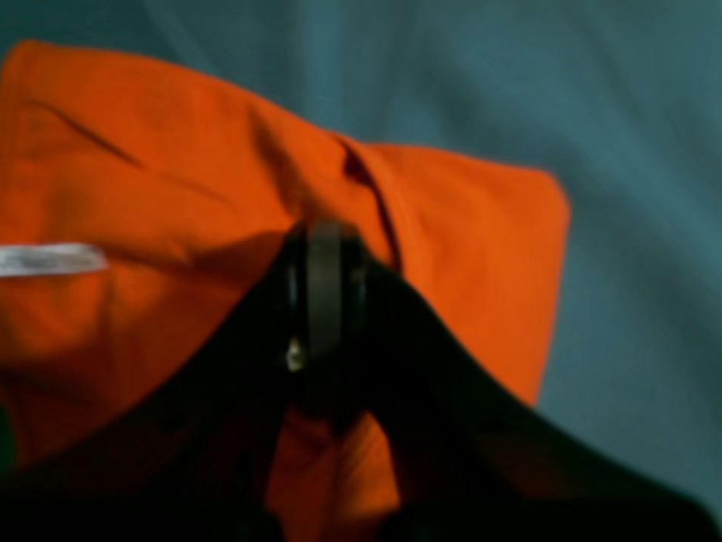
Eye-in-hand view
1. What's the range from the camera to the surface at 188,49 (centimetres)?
Around 19.3 centimetres
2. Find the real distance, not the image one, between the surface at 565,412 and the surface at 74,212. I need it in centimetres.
Around 18.6 centimetres
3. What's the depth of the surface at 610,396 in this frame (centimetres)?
Around 16.1 centimetres
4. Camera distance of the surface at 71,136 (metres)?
Around 0.127 metres
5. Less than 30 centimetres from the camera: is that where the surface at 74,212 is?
Yep
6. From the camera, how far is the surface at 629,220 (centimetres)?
Around 17.0 centimetres
